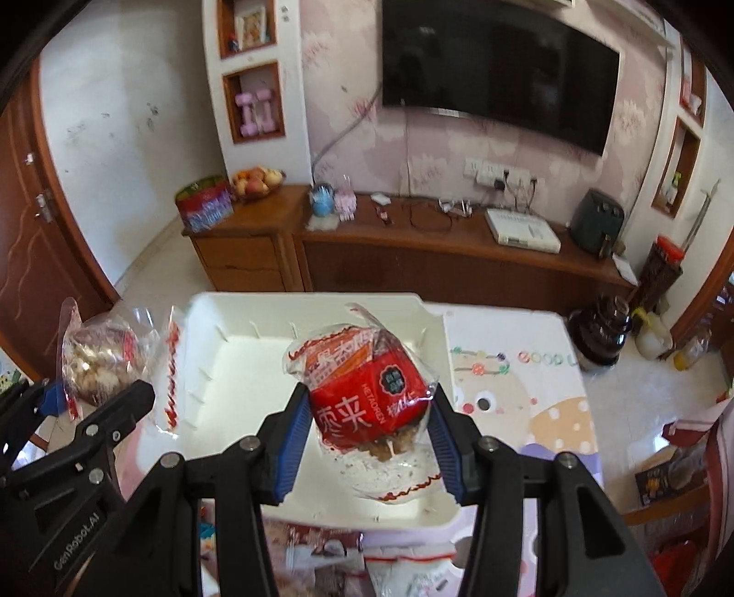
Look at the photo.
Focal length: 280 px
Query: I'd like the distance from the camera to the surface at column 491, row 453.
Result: 0.067 metres.
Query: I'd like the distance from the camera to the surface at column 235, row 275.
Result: 1.159 metres.
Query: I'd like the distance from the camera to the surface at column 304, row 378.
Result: 0.109 metres.
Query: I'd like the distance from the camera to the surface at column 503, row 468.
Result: 0.060 metres.
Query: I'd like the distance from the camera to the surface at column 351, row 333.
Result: 0.111 metres.
